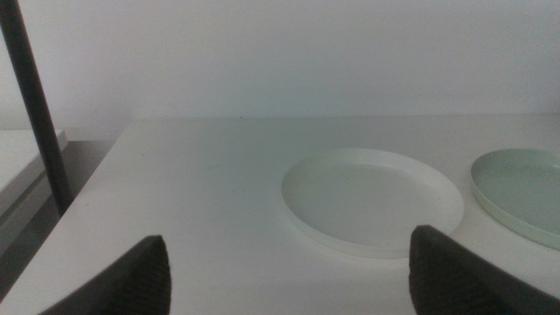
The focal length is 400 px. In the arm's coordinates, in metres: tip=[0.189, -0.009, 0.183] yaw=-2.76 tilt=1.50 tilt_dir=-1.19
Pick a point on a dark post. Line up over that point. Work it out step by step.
Dark post: at (16, 38)
Going straight down, the gripper lands: below the picture
Gap right in the picture ≈ -0.242 m
Gap up in the picture ≈ 0.280 m
Picture right, in the arm's axes = (cos(yaw), sin(yaw)) = (cos(-2.76), sin(-2.76)) = (-0.928, -0.372)
Picture up, in the arm's axes = (-sin(yaw), cos(yaw)) = (0.372, -0.928)
Move = gap right * picture right + gap up * picture up = -0.242 * (-0.928, -0.372) + 0.280 * (0.372, -0.928) = (0.329, -0.170) m
Target = tip + move = (0.189, -0.009) + (0.329, -0.170) = (0.518, -0.179) m
Length of the move = sqrt(0.329^2 + (-0.170)^2) = 0.370 m
Already lined up (within 0.02 m)? 0.370 >= 0.02, so no
